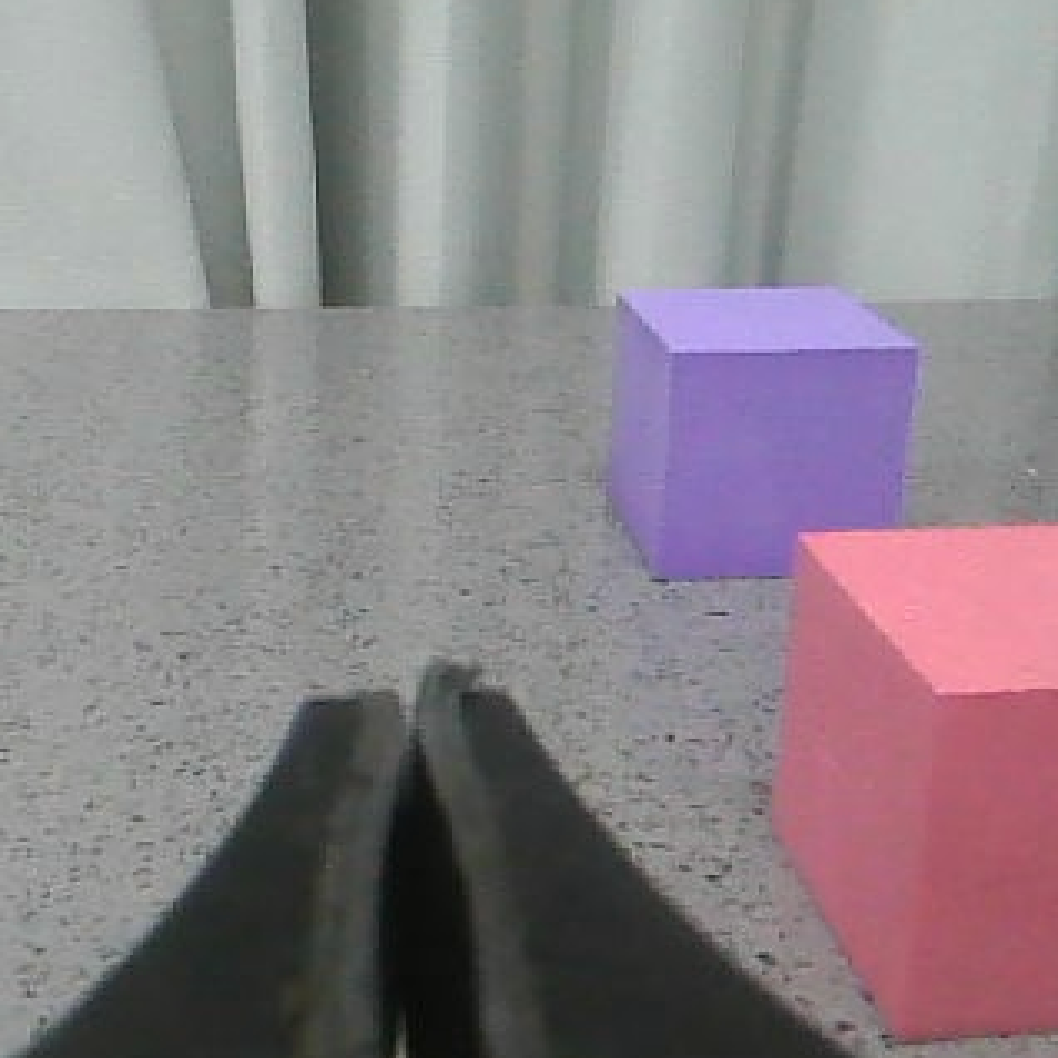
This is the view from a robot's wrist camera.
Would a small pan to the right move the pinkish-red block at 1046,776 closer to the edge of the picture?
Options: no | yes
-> no
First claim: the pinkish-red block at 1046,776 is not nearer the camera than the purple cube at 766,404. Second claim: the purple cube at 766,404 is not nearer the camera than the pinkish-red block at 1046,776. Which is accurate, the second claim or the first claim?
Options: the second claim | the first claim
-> the second claim
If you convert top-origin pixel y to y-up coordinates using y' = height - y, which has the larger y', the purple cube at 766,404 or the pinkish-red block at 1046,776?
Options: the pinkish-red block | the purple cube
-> the purple cube
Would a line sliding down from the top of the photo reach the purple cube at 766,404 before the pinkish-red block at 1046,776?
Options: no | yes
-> yes
